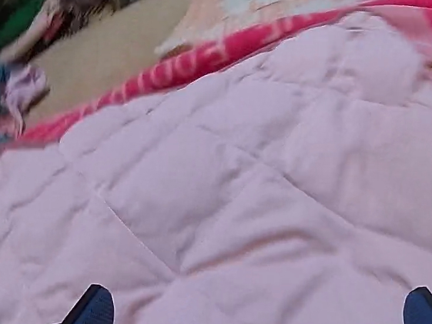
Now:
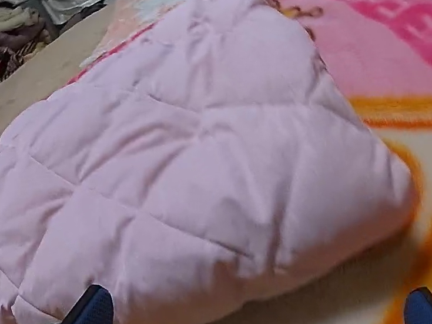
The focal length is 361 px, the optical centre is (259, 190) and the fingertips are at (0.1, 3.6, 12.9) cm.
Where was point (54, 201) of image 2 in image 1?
[146, 288]
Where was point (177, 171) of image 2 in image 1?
[322, 303]
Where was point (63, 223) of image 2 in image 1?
[159, 319]
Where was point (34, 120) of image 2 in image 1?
[112, 140]
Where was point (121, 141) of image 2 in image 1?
[250, 241]
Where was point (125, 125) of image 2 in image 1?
[254, 217]
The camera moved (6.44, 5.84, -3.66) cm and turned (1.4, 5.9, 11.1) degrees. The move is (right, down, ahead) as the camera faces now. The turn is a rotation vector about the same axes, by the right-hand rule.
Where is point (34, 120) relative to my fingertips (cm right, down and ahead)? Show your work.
In image 1: (112, 140)
Lens distortion: too large to triangulate
Depth ~ 25.3 cm
Right of the camera ~ -18.7 cm
Down from the camera ~ -5.8 cm
From the fingertips = (right, down, depth) - fingertips = (-18.7, -5.8, 25.3) - (0.1, 3.6, 12.9) = (-18.8, -9.4, 12.4) cm
Would closing now pinch that exact spot? no
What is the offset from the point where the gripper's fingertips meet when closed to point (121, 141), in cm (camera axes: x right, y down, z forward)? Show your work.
In image 1: (250, 241)
Lens distortion: small
Without the rotation = (250, 241) rotated by (-1.4, -5.9, -11.1) degrees = (224, 255)
Shift in y = 255 - 141 = 114 px
Pixels from centre = 255 - 190 = 65 px
Depth = (focal length * move down - pixels from centre * move ahead) / shift = (361 * 5.84 - 65 * (-3.66)) / 114 = (2108.24 - (-237.9)) / 114 = 2346.14 / 114 = 20.6 cm
Right of the camera ~ -8.3 cm
Down from the camera ~ -3.0 cm
From the fingertips = (right, down, depth) - fingertips = (-8.3, -3.0, 20.6) - (0.1, 3.6, 12.9) = (-8.4, -6.6, 7.7) cm
Would closing now pinch that exact spot? no
